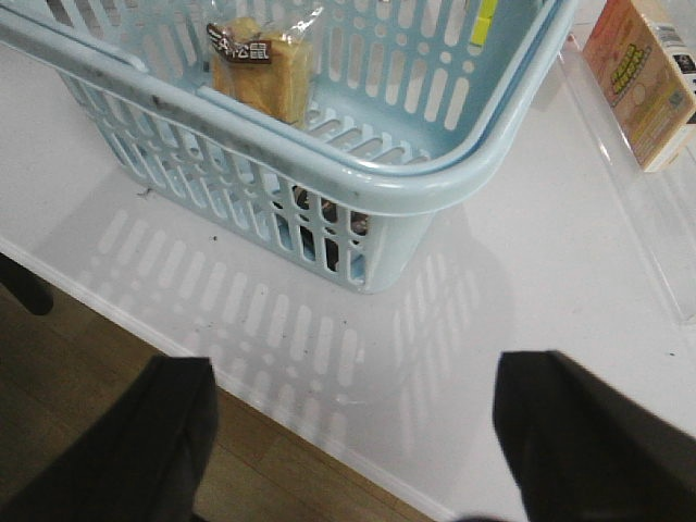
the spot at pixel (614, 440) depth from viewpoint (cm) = 8.0
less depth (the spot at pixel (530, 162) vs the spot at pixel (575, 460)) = spot at pixel (575, 460)
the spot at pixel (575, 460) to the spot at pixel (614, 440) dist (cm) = 0.7
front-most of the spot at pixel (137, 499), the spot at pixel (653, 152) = spot at pixel (137, 499)
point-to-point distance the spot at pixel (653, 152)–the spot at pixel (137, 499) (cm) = 49.1
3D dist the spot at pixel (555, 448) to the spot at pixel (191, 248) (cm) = 37.5
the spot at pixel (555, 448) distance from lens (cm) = 8.2
